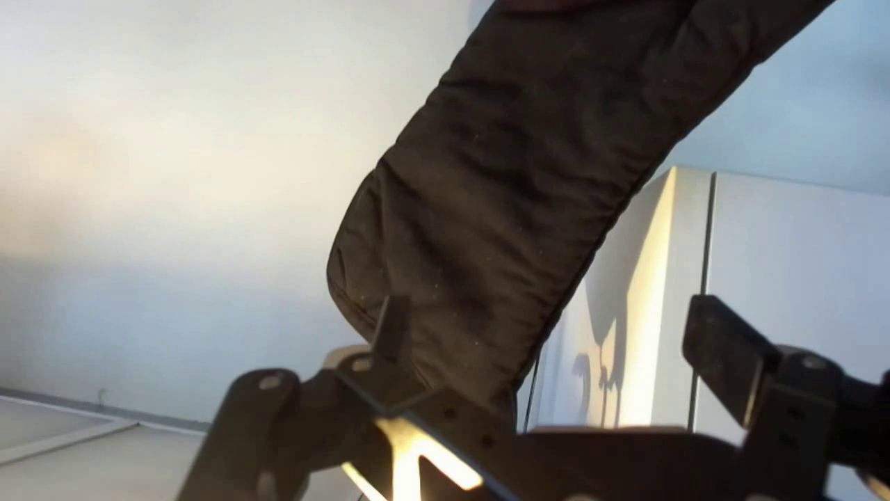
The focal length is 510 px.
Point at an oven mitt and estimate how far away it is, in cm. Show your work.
Location: (494, 195)
Opposite edges: (455, 57), (634, 195)
Span in pixels = √((634 − 455)² + (195 − 57)²) = 226 px
True span ≈ 12.3 cm
Depth = focal length × true span / span in pixels = 510 × 12.3 / 226 = 27.8 cm
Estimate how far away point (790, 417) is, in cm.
8.8
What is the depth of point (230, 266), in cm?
59.0
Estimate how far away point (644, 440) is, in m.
0.09
